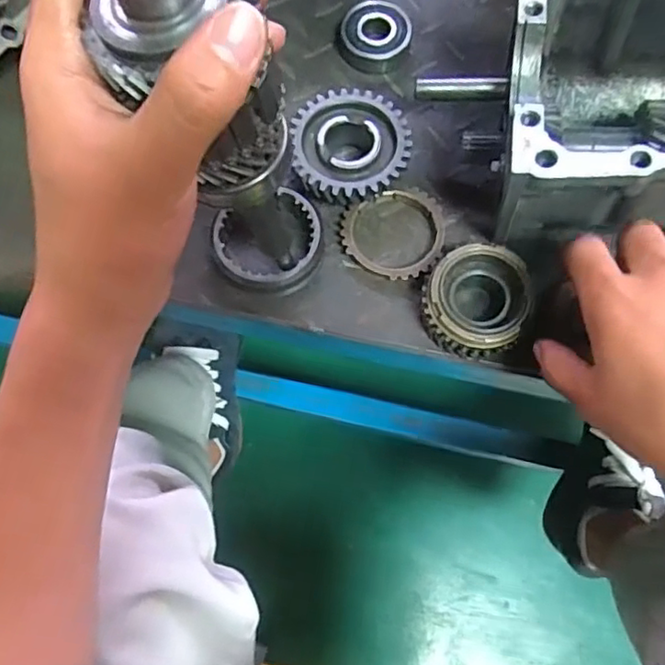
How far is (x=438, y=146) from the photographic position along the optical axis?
1.361 feet

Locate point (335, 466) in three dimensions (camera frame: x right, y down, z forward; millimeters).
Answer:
(6, 236, 1052)

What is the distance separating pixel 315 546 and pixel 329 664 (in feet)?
0.608

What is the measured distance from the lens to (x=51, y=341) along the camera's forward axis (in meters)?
0.212

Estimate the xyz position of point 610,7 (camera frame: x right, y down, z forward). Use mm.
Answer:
(157, -183, 336)

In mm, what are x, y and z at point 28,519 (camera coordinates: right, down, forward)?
(-115, 70, 224)

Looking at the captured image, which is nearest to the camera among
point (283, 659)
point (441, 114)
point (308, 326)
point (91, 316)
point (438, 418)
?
point (91, 316)

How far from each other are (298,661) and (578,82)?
95.4 centimetres

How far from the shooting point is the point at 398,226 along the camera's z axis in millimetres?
395

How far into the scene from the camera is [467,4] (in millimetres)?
450

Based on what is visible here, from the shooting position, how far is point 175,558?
0.326 meters

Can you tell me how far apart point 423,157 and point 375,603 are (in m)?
0.833

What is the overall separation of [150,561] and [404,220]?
0.838 feet

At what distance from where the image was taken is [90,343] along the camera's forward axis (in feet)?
0.711

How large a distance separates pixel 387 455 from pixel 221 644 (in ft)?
2.237

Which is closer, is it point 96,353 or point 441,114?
point 96,353

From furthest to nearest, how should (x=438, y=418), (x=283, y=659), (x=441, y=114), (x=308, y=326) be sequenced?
(x=283, y=659), (x=438, y=418), (x=441, y=114), (x=308, y=326)

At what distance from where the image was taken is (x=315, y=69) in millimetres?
433

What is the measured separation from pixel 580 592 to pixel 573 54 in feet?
2.999

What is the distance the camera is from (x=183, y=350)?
2.350 ft

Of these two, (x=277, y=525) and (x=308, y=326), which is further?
(x=277, y=525)

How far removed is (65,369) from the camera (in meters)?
0.217

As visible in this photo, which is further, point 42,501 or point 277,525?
point 277,525
